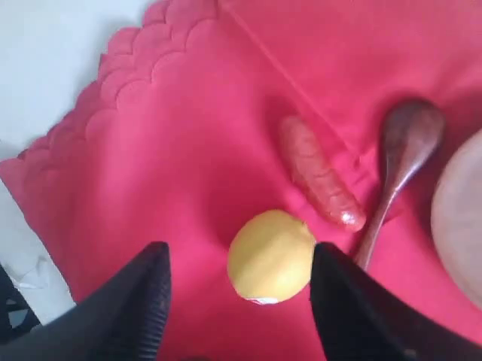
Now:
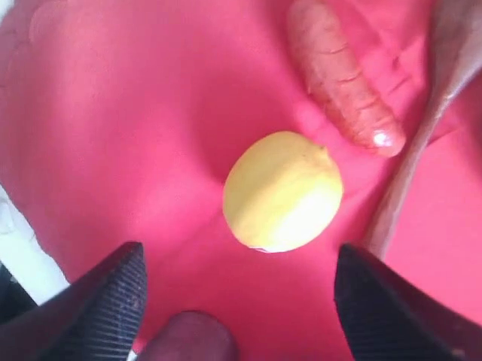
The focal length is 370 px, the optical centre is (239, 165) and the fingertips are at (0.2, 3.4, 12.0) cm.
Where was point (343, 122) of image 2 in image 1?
[318, 205]
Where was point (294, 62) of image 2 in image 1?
[282, 159]
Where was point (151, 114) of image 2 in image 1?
[172, 193]
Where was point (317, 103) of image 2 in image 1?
[300, 189]
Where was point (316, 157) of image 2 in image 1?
[298, 230]
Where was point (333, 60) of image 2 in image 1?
[310, 161]
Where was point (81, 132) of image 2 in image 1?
[117, 205]
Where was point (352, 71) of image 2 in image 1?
[324, 169]
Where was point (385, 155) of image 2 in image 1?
[350, 230]
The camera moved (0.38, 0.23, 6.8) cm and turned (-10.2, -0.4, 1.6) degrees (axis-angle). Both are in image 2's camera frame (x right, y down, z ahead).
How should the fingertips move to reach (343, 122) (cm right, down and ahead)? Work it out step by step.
In image 1: (318, 205)
Lens distortion: small
Corrected for the turn = (318, 205) rotated by (10.2, 0.4, -1.6) degrees = (321, 137)
Disparity in x = 321 - 343 = -22 px
Pixels from centre = 321 - 239 = 82 px
Depth = (focal length * move right - pixels from centre * move ahead) / disparity = (370 * 0.38 - 82 * 6.8) / (-22) = (140.6 - 557.6) / (-22) = -417 / (-22) = 19.0 cm
Right of the camera = (x - centre x) * depth / focal length = (343 - 239) * 19.0 / 370 = 5.3 cm
Down from the camera = (y - centre y) * depth / focal length = (122 - 165) * 19.0 / 370 = -2.2 cm
Offset = (right, down, depth) - fingertips = (5.3, -2.2, 19.0) - (0.2, 3.4, 12.0) = (5.1, -5.6, 7.0) cm
Is that point where the fingertips would close? no
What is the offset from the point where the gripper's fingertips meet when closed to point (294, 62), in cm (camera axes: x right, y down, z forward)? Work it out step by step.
In image 1: (282, 159)
Lens distortion: small
Corrected for the turn = (282, 159) rotated by (10.2, 0.4, -1.6) degrees = (284, 91)
Disparity in y = 91 - 62 = 29 px
Pixels from centre = 91 - 165 = -74 px
Depth = (focal length * move down - pixels from centre * move ahead) / disparity = (370 * 0.23 - (-74) * 6.8) / 29 = (85.1 - (-503.2)) / 29 = 588.3 / 29 = 20.3 cm
Right of the camera = (x - centre x) * depth / focal length = (294 - 239) * 20.3 / 370 = 3.0 cm
Down from the camera = (y - centre y) * depth / focal length = (62 - 165) * 20.3 / 370 = -5.7 cm
Offset = (right, down, depth) - fingertips = (3.0, -5.7, 20.3) - (0.2, 3.4, 12.0) = (2.8, -9.1, 8.3) cm
Is that point where the fingertips would close? no
